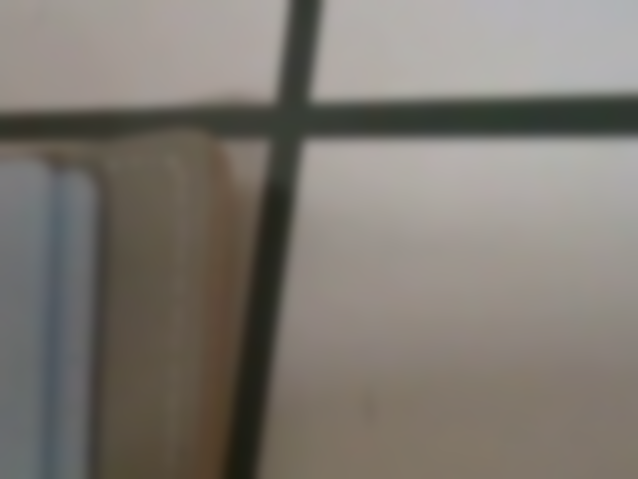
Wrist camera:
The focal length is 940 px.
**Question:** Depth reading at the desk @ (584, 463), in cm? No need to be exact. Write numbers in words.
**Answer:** Nine centimetres.

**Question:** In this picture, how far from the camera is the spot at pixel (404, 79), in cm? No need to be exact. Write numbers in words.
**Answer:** Ten centimetres.

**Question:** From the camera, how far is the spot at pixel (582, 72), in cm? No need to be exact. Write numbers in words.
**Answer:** Ten centimetres.

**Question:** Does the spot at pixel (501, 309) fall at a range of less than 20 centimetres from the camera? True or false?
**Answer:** True.

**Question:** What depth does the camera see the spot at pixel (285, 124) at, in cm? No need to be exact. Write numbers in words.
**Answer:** Eleven centimetres.

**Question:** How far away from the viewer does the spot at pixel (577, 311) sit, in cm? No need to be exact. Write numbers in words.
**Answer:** Nine centimetres.

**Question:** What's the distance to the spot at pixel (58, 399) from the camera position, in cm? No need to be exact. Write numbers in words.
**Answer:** Ten centimetres.

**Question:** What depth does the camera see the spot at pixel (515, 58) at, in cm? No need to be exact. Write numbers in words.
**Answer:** Ten centimetres.

